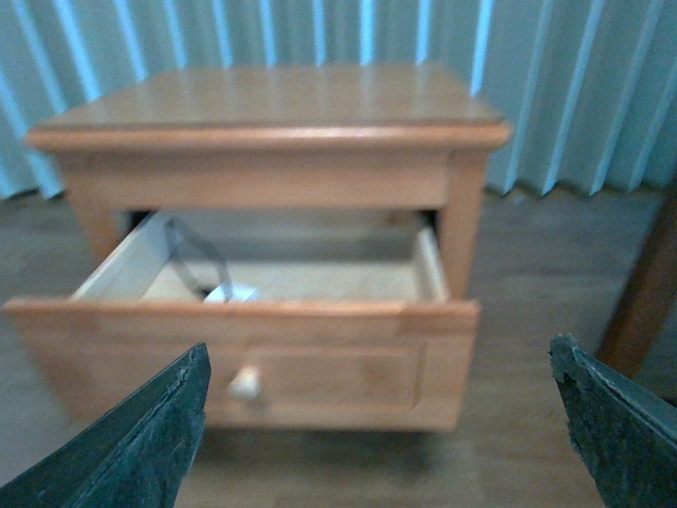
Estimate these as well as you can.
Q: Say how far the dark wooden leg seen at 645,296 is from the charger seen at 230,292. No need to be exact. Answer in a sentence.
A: A straight line from the dark wooden leg seen at 645,296 to the charger seen at 230,292 would be 21 in long.
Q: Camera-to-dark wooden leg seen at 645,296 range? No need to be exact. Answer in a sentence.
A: From where the picture was taken, the dark wooden leg seen at 645,296 is about 22 in away.
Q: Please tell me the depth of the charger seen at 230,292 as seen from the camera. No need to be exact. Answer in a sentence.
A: The distance between the lens and the charger seen at 230,292 is 19 in.
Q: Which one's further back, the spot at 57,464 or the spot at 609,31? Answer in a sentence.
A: Of the spot at 57,464 and the spot at 609,31, the one with the larger depth is the spot at 609,31.
